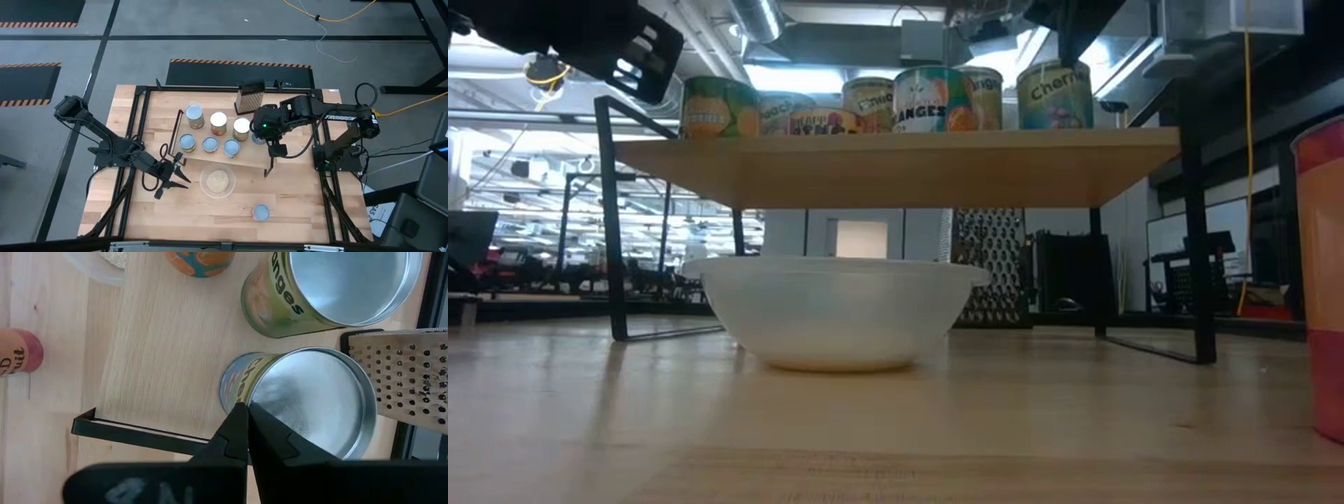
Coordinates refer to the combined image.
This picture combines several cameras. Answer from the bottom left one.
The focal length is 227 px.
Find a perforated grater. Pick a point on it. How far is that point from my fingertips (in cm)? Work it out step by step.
Where the fingertips would meet: at (246, 417), depth: about 10.9 cm
Perforated grater: at (413, 374), depth: about 26.5 cm
Ahead = object depth - fingertip depth = 26.5 - 10.9 = 15.6 cm
Right of the fingertips: about 21.4 cm
Down from the fingertips: about -2.3 cm
Distance = sqrt(ahead^2 + right^2 + down^2) = sqrt(15.6^2 + 21.4^2 + (-2.3)^2) = 26.6 cm
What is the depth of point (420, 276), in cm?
37.7
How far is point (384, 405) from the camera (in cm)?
31.1
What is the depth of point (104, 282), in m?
0.312
